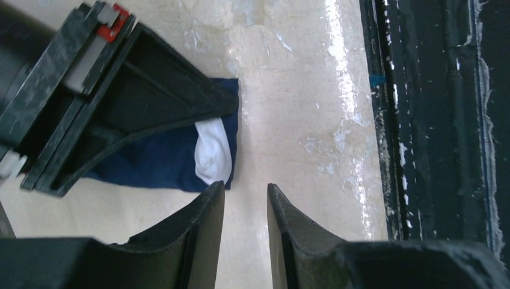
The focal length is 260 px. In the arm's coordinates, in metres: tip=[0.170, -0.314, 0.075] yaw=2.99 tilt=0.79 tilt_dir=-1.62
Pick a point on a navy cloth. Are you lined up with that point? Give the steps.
Navy cloth: pixel (153, 164)
Going straight down, the gripper lands at: (257, 170)
Gap right in the picture ≈ -0.083 m
Gap up in the picture ≈ 0.006 m
Picture right, in the arm's axes = (cos(yaw), sin(yaw)) = (cos(2.99), sin(2.99)) = (-0.989, 0.151)
Picture up, in the arm's axes = (-sin(yaw), cos(yaw)) = (-0.151, -0.989)
Move = gap right * picture right + gap up * picture up = -0.083 * (-0.989, 0.151) + 0.006 * (-0.151, -0.989) = (0.081, -0.018) m
Goal = tip + move = (0.170, -0.314) + (0.081, -0.018) = (0.251, -0.332) m
Distance to move = sqrt(0.081^2 + (-0.018)^2) = 0.083 m
Lined up (within 0.02 m)? 0.083 >= 0.02, so no
